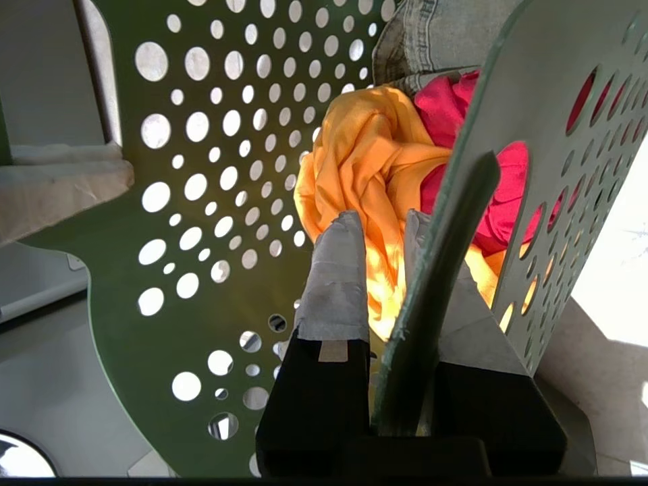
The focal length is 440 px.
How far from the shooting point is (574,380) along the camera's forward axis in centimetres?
59.6

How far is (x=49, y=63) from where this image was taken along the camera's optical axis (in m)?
0.887

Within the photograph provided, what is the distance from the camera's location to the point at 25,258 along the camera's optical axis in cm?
91.4

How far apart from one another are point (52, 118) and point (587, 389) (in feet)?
3.553

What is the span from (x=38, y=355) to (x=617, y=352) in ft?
3.766

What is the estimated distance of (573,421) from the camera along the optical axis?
0.582 m

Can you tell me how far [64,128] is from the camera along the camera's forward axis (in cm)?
93.0

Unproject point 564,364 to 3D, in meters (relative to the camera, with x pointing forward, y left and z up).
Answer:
(0.596, -0.344, -0.174)

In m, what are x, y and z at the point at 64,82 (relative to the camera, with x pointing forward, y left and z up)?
(0.915, 0.532, 0.331)

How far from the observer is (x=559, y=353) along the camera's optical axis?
0.594m

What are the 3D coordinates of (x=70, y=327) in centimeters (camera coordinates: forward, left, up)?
(108.2, 61.4, -20.6)

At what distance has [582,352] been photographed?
57.6 centimetres

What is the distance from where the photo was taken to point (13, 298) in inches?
36.24

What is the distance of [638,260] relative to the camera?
1.669 feet
